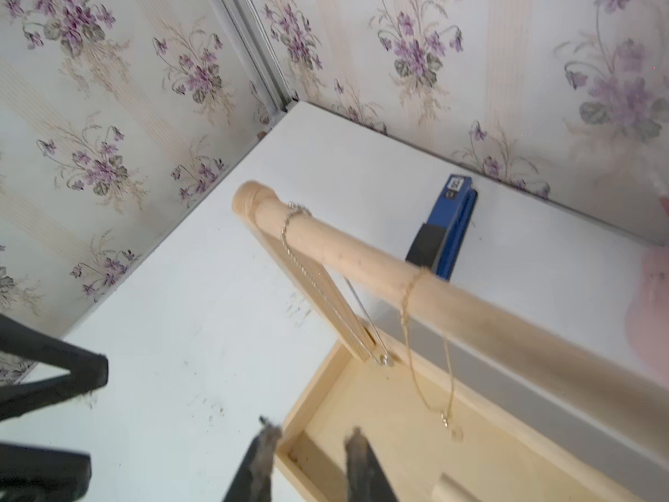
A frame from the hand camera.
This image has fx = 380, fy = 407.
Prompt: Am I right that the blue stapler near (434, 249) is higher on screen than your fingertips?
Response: Yes.

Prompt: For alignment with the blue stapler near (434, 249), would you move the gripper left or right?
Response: Pretty sure it's right.

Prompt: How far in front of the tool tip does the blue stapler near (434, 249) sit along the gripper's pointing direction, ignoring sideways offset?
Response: About 0.269 meters, forward only.

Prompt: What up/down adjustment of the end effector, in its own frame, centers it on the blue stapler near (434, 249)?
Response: You'd move 0.088 meters down.

